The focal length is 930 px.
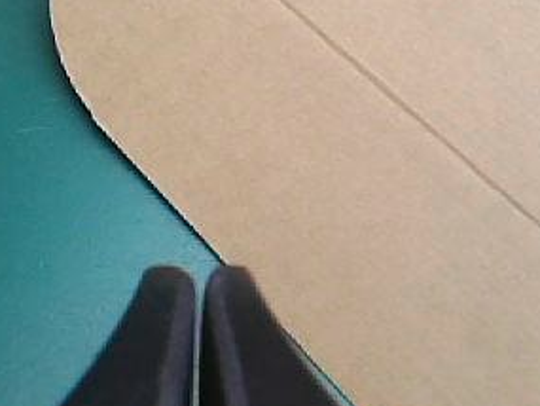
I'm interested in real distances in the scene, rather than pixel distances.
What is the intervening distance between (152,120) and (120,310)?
8.6 centimetres

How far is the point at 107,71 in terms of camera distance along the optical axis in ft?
1.384

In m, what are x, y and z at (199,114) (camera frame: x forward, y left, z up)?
(0.403, 0.030, 0.038)

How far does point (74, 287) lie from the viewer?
0.376m

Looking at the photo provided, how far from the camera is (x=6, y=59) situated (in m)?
0.419

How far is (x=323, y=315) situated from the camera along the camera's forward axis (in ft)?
1.211

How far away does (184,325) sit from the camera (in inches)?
4.05

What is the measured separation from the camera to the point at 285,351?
0.324ft

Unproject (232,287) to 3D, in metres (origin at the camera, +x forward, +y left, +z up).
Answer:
(0.113, 0.005, -0.010)

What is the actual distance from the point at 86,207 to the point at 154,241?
1.28 inches

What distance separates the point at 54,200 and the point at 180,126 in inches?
2.46

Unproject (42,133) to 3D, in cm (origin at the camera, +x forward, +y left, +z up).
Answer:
(40.4, 10.0, 3.0)

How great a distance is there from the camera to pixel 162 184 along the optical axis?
1.292ft

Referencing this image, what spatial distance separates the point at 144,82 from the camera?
417 mm

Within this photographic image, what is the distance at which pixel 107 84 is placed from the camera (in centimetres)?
41.9

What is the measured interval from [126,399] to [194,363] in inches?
0.70
